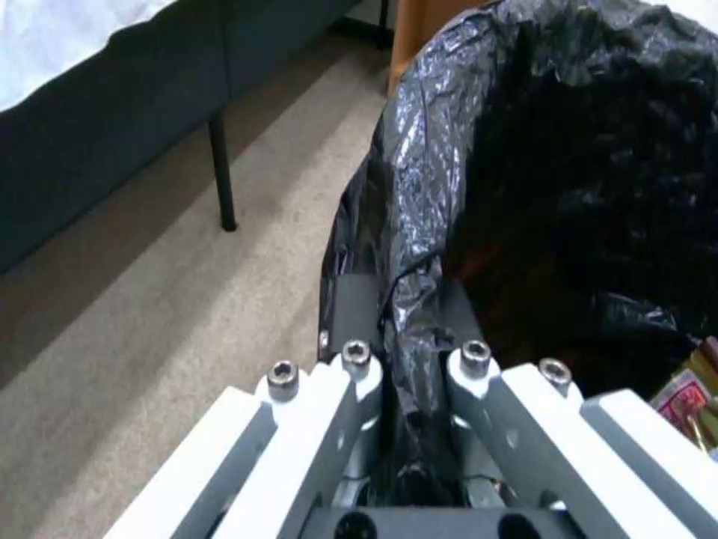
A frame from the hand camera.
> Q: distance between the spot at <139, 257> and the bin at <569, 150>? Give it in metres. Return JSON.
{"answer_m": 0.65}
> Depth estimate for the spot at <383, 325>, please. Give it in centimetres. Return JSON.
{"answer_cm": 10}
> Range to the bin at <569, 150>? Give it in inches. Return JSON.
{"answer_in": 7}
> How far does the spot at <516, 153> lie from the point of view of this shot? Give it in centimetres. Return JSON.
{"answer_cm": 17}
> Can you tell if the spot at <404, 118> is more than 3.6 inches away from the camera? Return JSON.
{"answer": true}
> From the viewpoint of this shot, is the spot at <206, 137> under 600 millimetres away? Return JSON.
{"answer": false}
